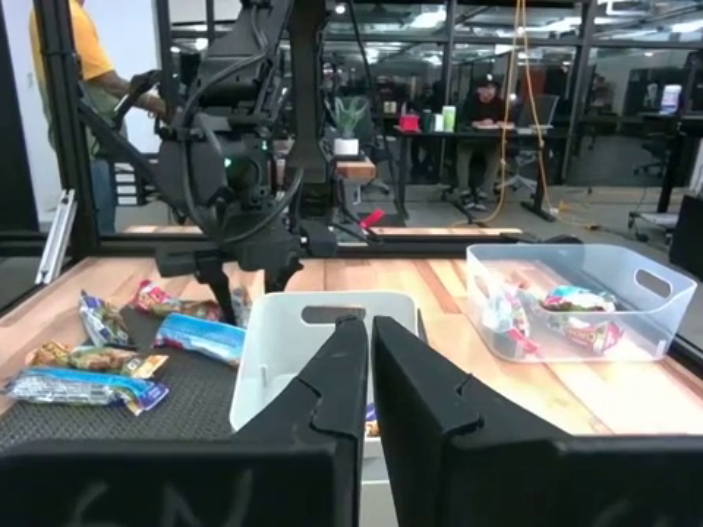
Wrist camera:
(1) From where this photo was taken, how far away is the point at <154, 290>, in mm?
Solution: Approximately 557 mm.
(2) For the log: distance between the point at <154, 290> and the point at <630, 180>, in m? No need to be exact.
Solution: My estimate is 4.73 m.
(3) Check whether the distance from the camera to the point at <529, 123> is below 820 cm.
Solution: Yes.
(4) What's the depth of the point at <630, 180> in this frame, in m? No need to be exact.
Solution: That's 4.34 m.
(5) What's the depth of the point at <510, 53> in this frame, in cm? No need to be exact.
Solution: The depth is 382 cm.
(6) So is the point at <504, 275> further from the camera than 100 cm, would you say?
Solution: No.
